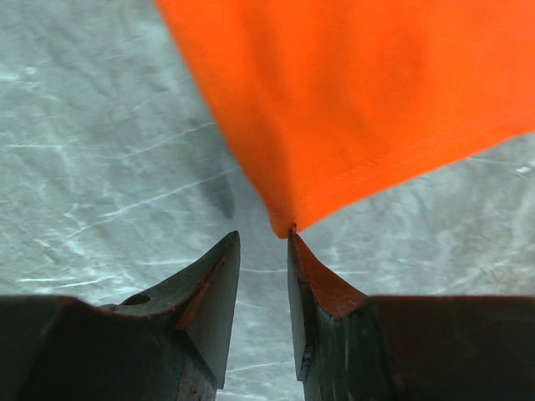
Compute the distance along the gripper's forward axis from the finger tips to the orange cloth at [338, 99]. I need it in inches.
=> I'd say 1.0in.
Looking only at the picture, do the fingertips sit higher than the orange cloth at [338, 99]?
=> No.
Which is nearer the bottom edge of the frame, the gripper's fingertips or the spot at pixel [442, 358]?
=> The spot at pixel [442, 358] is nearer the bottom of the frame than the gripper's fingertips.
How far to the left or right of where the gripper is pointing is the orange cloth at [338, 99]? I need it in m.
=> Should be 0.029m to the right.
